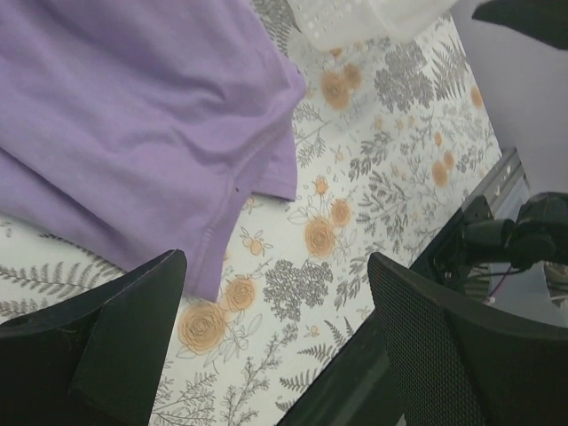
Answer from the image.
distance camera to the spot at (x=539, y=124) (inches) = 24.8
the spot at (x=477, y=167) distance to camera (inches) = 22.9
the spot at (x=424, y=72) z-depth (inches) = 20.5
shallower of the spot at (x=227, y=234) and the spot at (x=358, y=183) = spot at (x=227, y=234)
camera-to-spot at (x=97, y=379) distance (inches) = 3.1
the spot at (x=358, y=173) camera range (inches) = 15.9
